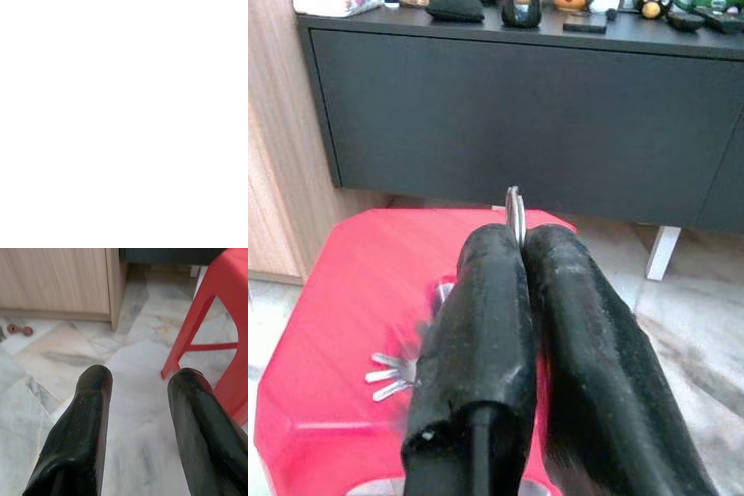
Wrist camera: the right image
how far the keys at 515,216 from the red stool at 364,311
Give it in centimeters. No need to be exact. 29 cm
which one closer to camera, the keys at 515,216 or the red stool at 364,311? the keys
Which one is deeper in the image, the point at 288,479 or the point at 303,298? the point at 303,298
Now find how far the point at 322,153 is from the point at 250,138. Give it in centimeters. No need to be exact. 19 cm
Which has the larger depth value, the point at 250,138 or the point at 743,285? the point at 743,285
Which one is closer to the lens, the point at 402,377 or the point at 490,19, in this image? the point at 402,377
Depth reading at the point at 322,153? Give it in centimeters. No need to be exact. 89 cm
